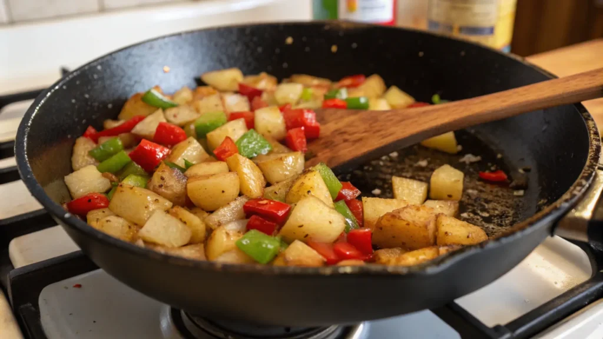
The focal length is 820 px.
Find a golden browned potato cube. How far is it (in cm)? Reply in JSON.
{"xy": [406, 228], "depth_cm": 38.1}
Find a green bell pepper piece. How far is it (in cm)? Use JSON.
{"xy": [259, 246], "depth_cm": 35.3}
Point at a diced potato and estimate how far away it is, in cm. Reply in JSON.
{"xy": [312, 222], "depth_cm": 37.4}
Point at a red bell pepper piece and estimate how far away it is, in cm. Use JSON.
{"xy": [118, 128], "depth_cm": 48.1}
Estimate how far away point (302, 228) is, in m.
0.37
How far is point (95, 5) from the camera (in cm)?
60.2
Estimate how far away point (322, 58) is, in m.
0.57
